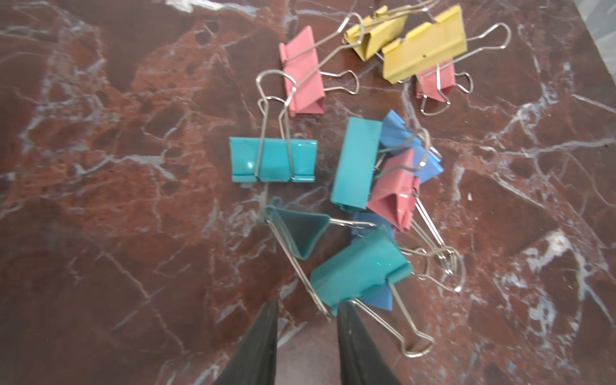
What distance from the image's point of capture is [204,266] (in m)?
0.12

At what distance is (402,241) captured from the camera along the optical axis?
150mm

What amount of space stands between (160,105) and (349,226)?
0.467ft

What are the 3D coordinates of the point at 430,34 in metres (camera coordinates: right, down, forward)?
(0.085, -0.101, 0.148)

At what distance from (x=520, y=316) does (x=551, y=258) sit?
5.6 cm

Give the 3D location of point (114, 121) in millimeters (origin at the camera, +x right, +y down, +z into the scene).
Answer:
(-115, -39, 130)

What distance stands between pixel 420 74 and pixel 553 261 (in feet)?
0.58

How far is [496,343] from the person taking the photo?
14.8 centimetres

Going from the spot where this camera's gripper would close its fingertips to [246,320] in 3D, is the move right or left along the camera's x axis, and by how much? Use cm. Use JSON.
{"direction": "left", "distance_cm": 3.4}

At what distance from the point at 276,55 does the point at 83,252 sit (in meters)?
0.17

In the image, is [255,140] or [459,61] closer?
[255,140]

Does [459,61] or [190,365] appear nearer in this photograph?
[190,365]

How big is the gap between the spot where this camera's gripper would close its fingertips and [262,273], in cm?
4.3

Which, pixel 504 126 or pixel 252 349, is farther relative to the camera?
pixel 504 126

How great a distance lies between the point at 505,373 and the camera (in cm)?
14.5

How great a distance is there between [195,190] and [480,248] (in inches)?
8.01

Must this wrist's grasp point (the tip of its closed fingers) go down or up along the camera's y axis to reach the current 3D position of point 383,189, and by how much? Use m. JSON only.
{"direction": "up", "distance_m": 0.051}

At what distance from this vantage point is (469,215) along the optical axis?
16.6cm

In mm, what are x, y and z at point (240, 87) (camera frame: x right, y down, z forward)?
(-46, -68, 151)

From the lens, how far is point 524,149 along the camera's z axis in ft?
0.63

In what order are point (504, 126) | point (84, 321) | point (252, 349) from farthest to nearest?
point (504, 126) > point (84, 321) > point (252, 349)

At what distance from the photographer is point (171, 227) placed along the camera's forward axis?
0.12 meters

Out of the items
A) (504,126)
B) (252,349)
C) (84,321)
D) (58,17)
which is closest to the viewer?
(252,349)

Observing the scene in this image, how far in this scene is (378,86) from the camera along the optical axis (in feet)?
0.57

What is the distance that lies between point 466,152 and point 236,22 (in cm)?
20.5

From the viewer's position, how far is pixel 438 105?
18.4 centimetres

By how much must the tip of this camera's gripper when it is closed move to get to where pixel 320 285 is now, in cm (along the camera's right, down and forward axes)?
(0.7, -0.4, 1.8)
